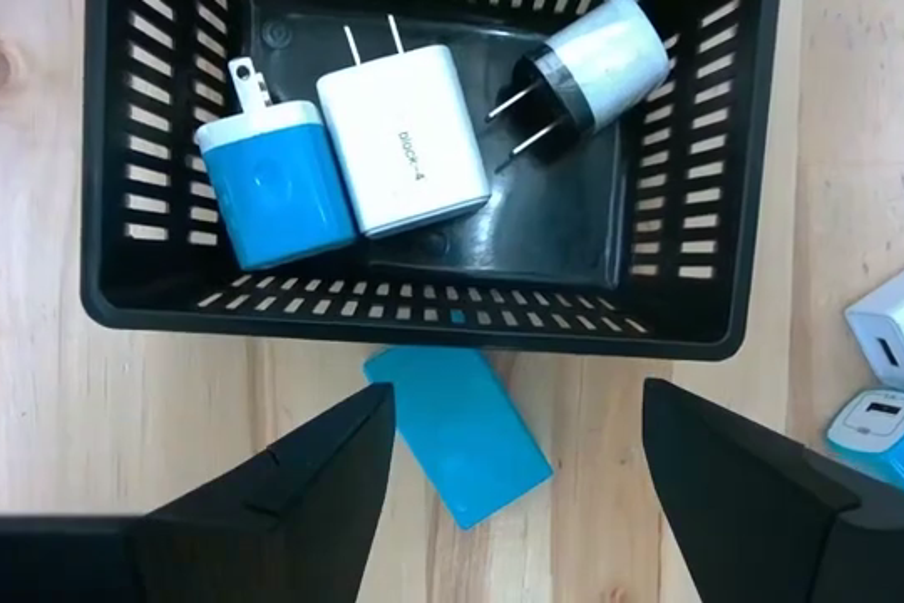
how far left or right do the fingers have to go to be in line with the teal charger seen at (893, 438)
=> 12.4 centimeters to the right
Quick one: is the black basket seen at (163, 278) leftward of the tool tip? (yes/no)
=> yes
Which way to the white-and-black cylindrical plug from the tool tip, left or right?
=> right
